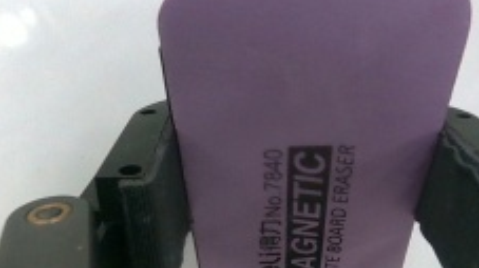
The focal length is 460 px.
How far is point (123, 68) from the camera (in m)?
0.173
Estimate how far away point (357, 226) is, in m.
0.112
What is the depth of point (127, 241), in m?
0.082
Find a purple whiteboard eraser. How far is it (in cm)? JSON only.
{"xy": [317, 15], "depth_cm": 8.2}
